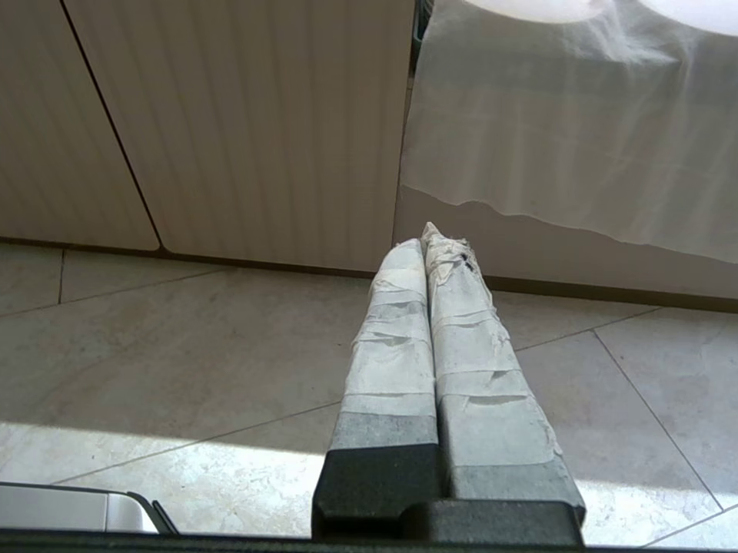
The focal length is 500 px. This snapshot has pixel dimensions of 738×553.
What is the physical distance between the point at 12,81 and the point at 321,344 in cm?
58.4

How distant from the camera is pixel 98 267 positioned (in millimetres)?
964

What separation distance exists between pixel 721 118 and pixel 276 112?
585 millimetres

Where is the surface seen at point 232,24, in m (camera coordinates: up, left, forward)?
(0.299, 0.162, 0.591)

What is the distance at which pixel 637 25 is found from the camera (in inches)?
24.15

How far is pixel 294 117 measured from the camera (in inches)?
26.79

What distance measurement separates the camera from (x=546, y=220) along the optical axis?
776 mm

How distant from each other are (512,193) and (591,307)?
1.077 feet

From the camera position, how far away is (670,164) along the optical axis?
0.672 meters

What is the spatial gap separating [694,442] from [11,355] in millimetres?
1125

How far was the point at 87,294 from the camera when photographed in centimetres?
92.1

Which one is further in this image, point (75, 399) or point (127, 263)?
point (127, 263)

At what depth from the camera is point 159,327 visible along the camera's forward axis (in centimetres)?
88.0

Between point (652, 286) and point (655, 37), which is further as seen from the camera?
point (652, 286)

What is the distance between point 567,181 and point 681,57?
0.203m

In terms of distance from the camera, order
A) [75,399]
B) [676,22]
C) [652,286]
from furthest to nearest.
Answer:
[652,286] → [75,399] → [676,22]

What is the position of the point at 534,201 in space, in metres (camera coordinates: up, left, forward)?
(0.115, -0.254, 0.750)

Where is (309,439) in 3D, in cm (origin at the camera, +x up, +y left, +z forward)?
(-24.8, 9.0, 75.0)

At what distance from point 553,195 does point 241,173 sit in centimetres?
47.7

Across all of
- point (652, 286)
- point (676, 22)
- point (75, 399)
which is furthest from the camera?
point (652, 286)

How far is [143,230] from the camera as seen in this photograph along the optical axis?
2.914 ft

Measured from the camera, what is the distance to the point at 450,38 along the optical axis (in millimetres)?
603

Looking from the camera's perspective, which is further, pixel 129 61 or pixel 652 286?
pixel 652 286
